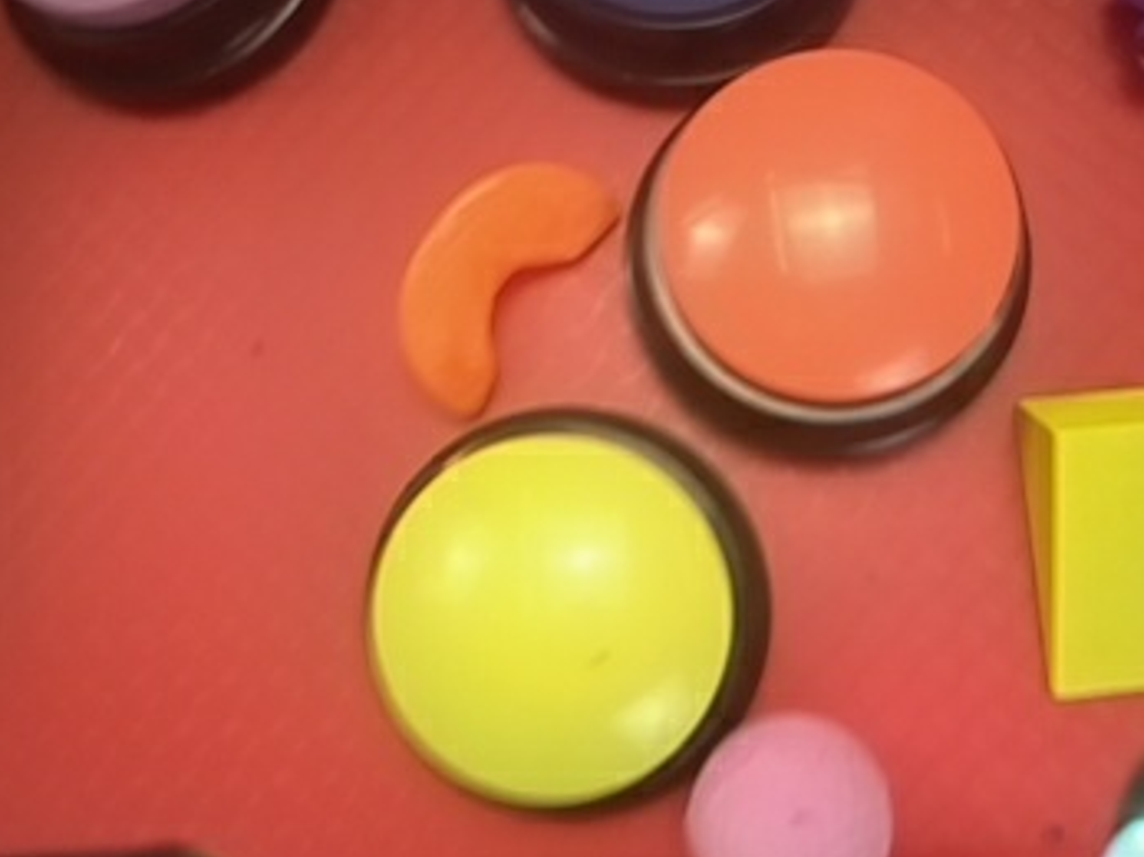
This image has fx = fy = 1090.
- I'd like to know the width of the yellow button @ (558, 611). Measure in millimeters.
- Maybe 79 millimeters.
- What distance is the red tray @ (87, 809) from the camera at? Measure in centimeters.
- It's about 25.0 centimeters away.
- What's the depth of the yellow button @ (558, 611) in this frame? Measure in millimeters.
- Somewhere near 207 millimeters.
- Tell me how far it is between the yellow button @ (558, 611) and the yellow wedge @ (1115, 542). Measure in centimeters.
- Roughly 11.9 centimeters in a straight line.
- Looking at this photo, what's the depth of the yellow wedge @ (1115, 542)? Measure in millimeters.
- I'd say 230 millimeters.
